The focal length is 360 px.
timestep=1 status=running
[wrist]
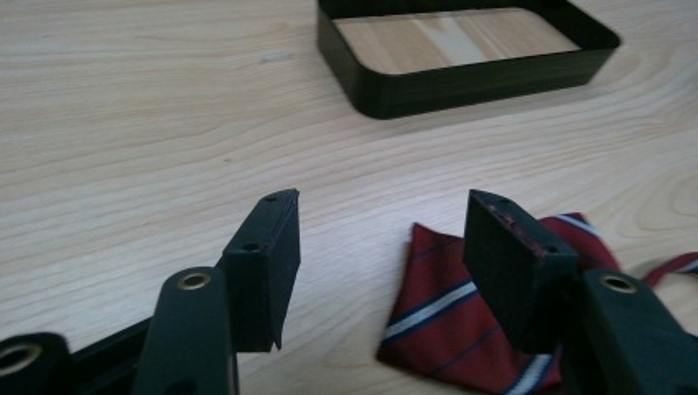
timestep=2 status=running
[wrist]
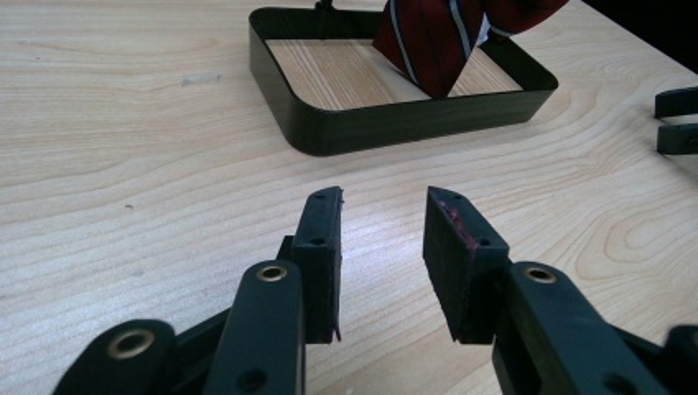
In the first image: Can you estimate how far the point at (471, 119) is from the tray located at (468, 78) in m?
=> 0.026 meters
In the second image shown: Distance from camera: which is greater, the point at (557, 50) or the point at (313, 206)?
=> The point at (557, 50)
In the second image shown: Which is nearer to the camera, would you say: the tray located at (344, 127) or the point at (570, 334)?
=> The point at (570, 334)
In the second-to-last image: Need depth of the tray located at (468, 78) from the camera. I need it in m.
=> 0.206 meters
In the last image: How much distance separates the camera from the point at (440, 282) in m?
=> 0.090 meters
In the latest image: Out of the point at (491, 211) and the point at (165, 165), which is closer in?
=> The point at (165, 165)
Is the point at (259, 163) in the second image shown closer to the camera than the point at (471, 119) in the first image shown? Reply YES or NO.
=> YES
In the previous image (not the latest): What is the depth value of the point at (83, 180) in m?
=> 0.159 meters
